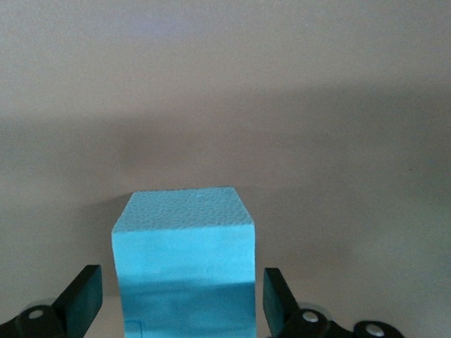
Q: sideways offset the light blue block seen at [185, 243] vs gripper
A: Right by 4 millimeters.
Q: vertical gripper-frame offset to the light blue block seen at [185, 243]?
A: Up by 37 millimeters.
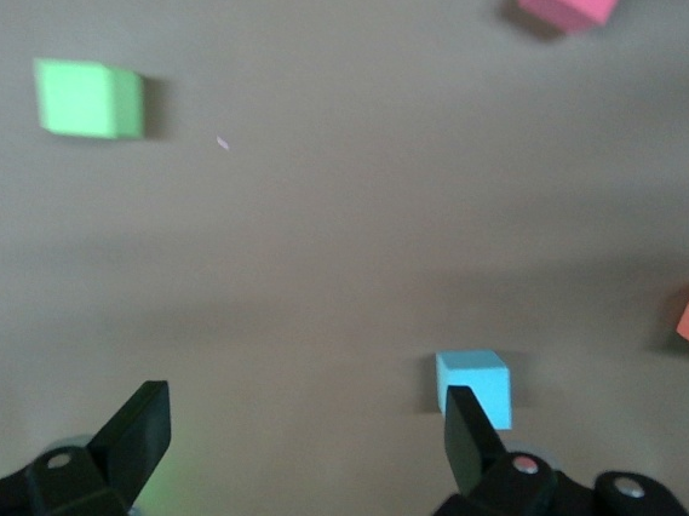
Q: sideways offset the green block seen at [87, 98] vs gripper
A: Left by 205 millimeters.
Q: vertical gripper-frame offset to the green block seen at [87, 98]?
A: Up by 154 millimeters.
